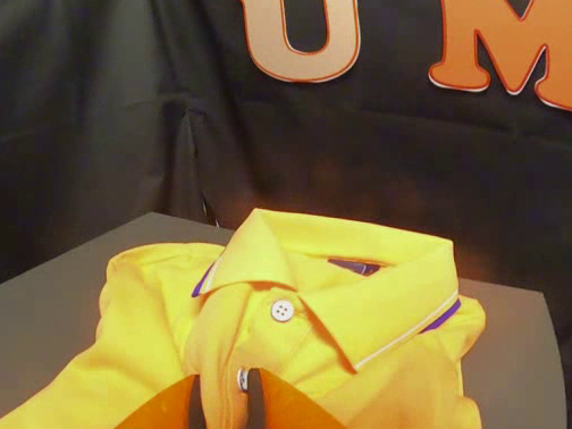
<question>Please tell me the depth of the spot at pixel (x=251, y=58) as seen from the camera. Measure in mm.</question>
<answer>796</answer>
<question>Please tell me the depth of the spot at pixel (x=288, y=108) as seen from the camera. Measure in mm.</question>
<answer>815</answer>
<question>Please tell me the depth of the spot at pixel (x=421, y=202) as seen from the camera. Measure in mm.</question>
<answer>764</answer>
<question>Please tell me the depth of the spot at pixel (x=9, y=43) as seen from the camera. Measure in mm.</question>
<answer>472</answer>
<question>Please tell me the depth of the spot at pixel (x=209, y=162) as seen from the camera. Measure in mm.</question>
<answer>933</answer>
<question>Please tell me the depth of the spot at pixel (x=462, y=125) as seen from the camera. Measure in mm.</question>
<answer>656</answer>
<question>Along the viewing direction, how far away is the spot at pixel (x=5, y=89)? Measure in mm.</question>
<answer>499</answer>
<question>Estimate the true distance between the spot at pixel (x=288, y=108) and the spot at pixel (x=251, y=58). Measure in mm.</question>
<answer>169</answer>
